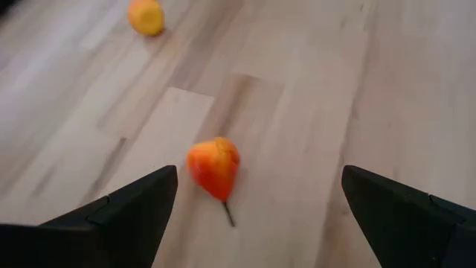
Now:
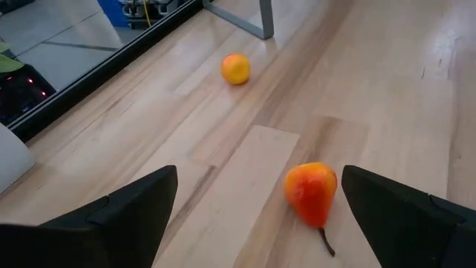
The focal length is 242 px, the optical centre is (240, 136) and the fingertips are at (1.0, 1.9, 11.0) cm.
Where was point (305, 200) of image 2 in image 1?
[207, 176]
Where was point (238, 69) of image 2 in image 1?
[148, 18]
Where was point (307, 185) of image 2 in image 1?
[209, 163]
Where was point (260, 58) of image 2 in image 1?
[177, 1]
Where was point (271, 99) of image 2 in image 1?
[188, 53]
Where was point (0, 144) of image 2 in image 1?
out of view
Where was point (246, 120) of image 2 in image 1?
[161, 81]
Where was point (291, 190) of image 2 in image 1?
[195, 168]
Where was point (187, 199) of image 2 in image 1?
[98, 176]
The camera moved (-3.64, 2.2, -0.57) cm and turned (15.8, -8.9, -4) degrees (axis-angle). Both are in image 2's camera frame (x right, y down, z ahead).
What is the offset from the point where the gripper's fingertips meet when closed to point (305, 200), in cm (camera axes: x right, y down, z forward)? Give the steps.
Match in image 1: (207, 176)
Lens distortion: small
Without the rotation = (207, 176) rotated by (-15.8, 8.9, 4) degrees = (238, 248)
Parallax in x = 238 - 305 = -67 px
Pixels from centre = 238 - 240 = -2 px
Depth = (focal length * move right - pixels from centre * move ahead) / parallax = (242 * (-3.64) - (-2) * (-0.57)) / (-67) = (-880.88 - 1.14) / (-67) = -882.02 / (-67) = 13.2 cm
Right of the camera = (x - centre x) * depth / focal length = (305 - 240) * 13.2 / 242 = 3.5 cm
Down from the camera = (y - centre y) * depth / focal length = (200 - 136) * 13.2 / 242 = 3.5 cm
From the fingertips = (right, down, depth) - fingertips = (3.5, 3.5, 13.2) - (1.0, 1.9, 11.0) = (2.5, 1.6, 2.2) cm
Between the fingers? no
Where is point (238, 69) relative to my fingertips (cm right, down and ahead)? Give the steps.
Match in image 1: (148, 18)
Lens distortion: small
Without the rotation = (148, 18) rotated by (-15.8, 8.9, 4) degrees = (200, 92)
Parallax in x = 200 - 238 = -38 px
Pixels from centre = 200 - 240 = -40 px
Depth = (focal length * move right - pixels from centre * move ahead) / parallax = (242 * (-3.64) - (-40) * (-0.57)) / (-38) = (-880.88 - 22.8) / (-38) = -903.68 / (-38) = 23.8 cm
Right of the camera = (x - centre x) * depth / focal length = (238 - 240) * 23.8 / 242 = -0.2 cm
Down from the camera = (y - centre y) * depth / focal length = (69 - 136) * 23.8 / 242 = -6.6 cm
From the fingertips = (right, down, depth) - fingertips = (-0.2, -6.6, 23.8) - (1.0, 1.9, 11.0) = (-1.2, -8.5, 12.8) cm
Between the fingers? no
